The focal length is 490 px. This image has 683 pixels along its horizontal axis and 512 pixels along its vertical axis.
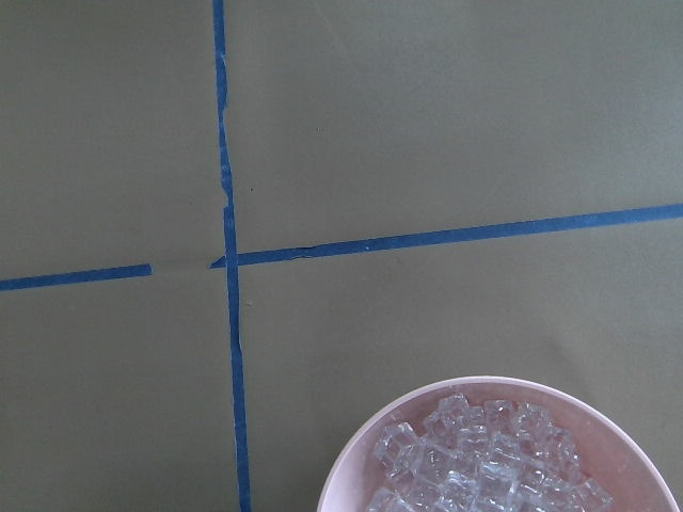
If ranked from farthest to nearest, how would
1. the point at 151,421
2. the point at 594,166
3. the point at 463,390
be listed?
1. the point at 151,421
2. the point at 594,166
3. the point at 463,390

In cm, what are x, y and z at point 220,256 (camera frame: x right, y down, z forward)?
(-10.3, 0.2, 41.5)

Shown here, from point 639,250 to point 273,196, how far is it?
0.28 meters

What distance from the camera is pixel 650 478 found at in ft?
0.86

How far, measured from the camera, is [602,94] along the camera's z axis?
37.9 centimetres

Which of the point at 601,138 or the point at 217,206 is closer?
the point at 601,138

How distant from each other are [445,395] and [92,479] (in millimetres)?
312

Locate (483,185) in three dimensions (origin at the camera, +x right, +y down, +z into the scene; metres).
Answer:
(0.111, -0.054, 0.387)

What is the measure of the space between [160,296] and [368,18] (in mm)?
293

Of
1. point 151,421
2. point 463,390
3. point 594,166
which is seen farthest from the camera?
point 151,421

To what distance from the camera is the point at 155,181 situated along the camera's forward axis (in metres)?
0.43

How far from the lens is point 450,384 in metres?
0.28

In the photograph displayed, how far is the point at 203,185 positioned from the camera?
0.42 m

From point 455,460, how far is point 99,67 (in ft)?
1.46

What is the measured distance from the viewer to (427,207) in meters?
0.39

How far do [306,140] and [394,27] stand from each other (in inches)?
4.67

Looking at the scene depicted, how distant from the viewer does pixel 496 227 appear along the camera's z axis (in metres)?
0.38

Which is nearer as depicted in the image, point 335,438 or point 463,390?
point 463,390

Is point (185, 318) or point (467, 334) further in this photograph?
point (185, 318)

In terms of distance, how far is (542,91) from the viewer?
38.6 centimetres

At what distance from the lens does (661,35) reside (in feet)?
1.24

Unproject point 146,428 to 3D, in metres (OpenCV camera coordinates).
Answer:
(-0.163, 0.145, 0.411)

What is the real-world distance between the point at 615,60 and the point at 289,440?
390 millimetres
